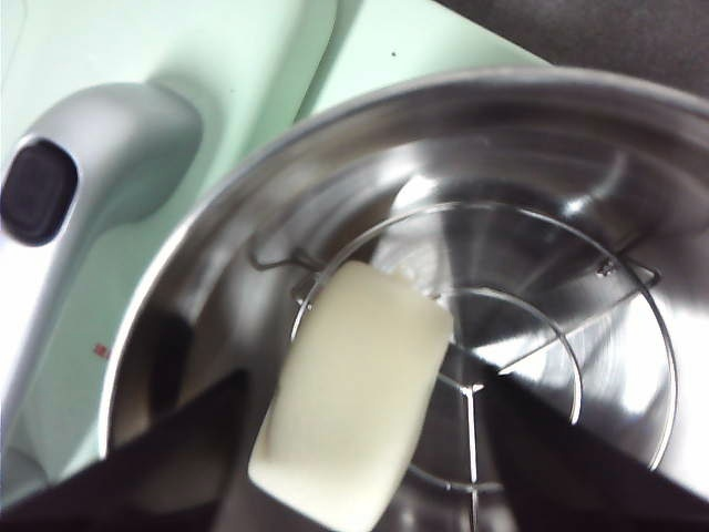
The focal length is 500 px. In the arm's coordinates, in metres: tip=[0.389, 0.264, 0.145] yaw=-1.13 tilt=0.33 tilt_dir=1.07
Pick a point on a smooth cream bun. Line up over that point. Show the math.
Smooth cream bun: pixel (366, 334)
Spot straight below the gripper: (367, 384)
Error right in the image: about 0.002 m
Error up in the image: about 0.017 m
Image right, in the arm's axes = (cos(yaw), sin(yaw)) = (cos(-1.13), sin(-1.13)) = (0.427, -0.904)
Image up, in the arm's axes = (-sin(yaw), cos(yaw)) = (0.904, 0.427)
Move = error right * image right + error up * image up = 0.002 * (0.427, -0.904) + 0.017 * (0.904, 0.427) = (0.016, 0.005) m
New position = tip + move = (0.389, 0.264) + (0.016, 0.005) = (0.405, 0.269) m
Length of the move = sqrt(0.016^2 + 0.005^2) = 0.017 m
Lined up before moving (within 0.02 m)? 0.017 < 0.02, so yes
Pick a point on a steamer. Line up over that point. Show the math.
Steamer: pixel (532, 145)
Spot straight below the gripper: (367, 384)
Error right in the image: about 0.037 m
Error up in the image: about 0.057 m
Image right, in the arm's axes = (cos(yaw), sin(yaw)) = (cos(-1.13), sin(-1.13)) = (0.427, -0.904)
Image up, in the arm's axes = (-sin(yaw), cos(yaw)) = (0.904, 0.427)
Move = error right * image right + error up * image up = 0.037 * (0.427, -0.904) + 0.057 * (0.904, 0.427) = (0.067, -0.009) m
New position = tip + move = (0.389, 0.264) + (0.067, -0.009) = (0.456, 0.255) m
Length of the move = sqrt(0.067^2 + (-0.009)^2) = 0.068 m
Lined up before moving (within 0.02 m)? 0.068 >= 0.02, so no
